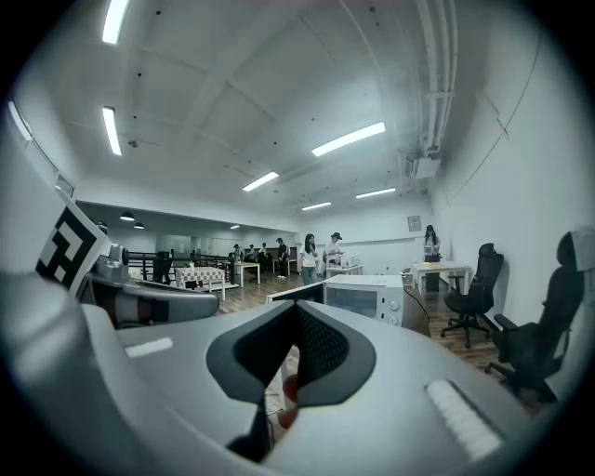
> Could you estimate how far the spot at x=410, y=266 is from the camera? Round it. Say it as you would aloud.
Four hundred three centimetres.
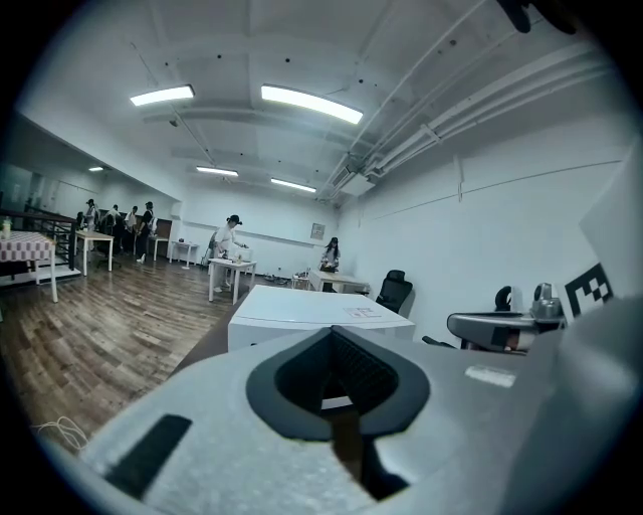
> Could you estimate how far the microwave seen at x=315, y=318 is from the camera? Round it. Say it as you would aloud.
Thirty-two centimetres.
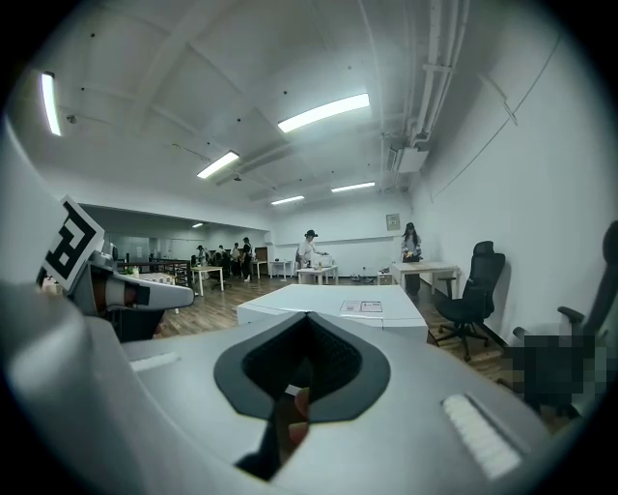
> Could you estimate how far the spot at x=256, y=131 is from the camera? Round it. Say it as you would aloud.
Two hundred forty-six centimetres.
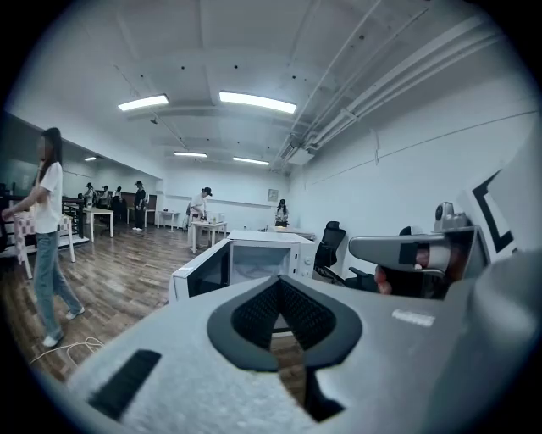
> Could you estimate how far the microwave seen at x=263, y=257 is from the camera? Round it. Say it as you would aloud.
Seventy-seven centimetres.
